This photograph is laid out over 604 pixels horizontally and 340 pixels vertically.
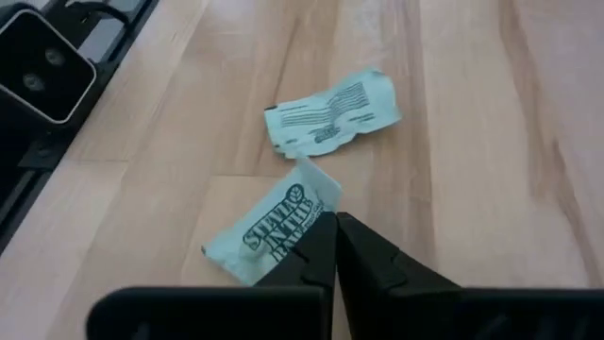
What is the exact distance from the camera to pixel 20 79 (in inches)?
5.55

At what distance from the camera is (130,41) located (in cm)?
20.6

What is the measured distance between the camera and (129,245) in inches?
5.04

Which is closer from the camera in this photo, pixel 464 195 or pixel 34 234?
pixel 464 195

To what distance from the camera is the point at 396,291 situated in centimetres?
5.6

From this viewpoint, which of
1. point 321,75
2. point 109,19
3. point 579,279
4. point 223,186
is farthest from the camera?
point 109,19

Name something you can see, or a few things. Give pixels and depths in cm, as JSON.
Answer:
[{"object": "pale green packet", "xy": [275, 227], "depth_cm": 11.5}]

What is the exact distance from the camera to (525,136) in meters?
0.121

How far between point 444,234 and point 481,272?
0.053 ft

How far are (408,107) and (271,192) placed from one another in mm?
72

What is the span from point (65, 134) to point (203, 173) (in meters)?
0.090

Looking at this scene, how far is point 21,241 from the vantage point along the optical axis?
13.9cm

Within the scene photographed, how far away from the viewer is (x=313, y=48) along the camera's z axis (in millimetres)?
169

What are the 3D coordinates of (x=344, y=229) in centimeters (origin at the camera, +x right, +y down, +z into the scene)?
(1.2, 1.7, 8.9)

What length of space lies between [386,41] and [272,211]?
110 mm

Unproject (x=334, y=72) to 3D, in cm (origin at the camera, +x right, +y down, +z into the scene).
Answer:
(1.6, -5.1, 15.7)

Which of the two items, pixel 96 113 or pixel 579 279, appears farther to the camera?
pixel 96 113

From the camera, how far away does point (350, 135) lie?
132 mm
